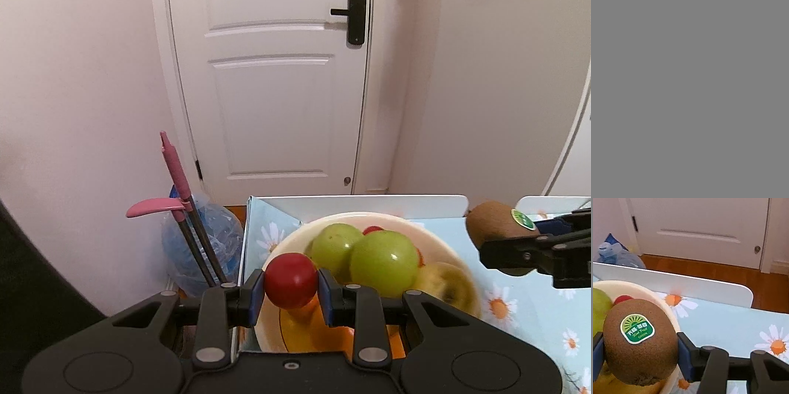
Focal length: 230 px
Operator: The spot at column 780, row 233 is how far from the camera?
Robot: 117.9 cm
Operator: Checking: how far is the brown kiwi at pixel column 640, row 343 from my camera right now?
Robot: 11.8 cm
Operator: What's the range from the camera to the light blue daisy cloth at pixel column 777, row 340?
Robot: 27.0 cm
Operator: Please estimate how far the brown kiwi at pixel column 640, row 343 lies from the spot at column 743, row 239.
Robot: 125.1 cm
Operator: Who's farther from the camera here, the spot at column 787, row 233 or the spot at column 631, row 259?
Robot: the spot at column 787, row 233
Operator: Need depth of the spot at column 767, row 292 from the camera.
Robot: 131.8 cm
